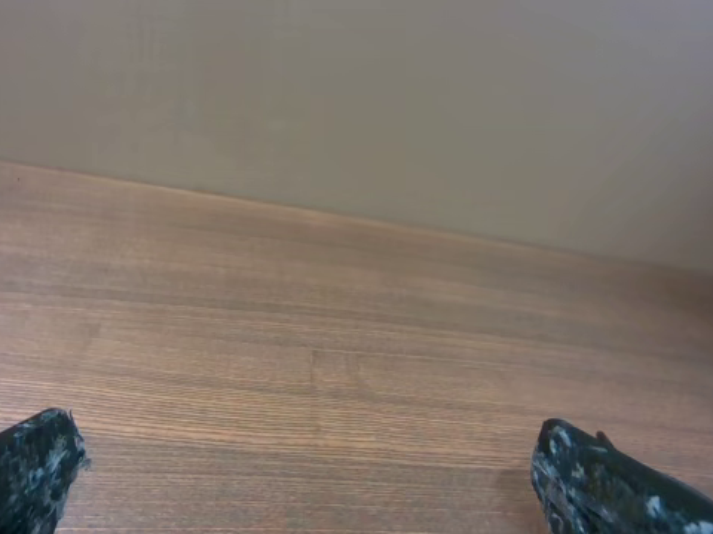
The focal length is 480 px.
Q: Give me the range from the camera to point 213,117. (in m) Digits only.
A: 0.556
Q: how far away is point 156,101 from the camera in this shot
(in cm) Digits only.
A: 53.6
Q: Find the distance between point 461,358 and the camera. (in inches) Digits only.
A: 17.0
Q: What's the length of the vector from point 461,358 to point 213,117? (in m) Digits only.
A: 0.387
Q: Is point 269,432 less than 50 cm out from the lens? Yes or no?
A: yes
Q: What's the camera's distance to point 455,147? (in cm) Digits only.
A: 62.4
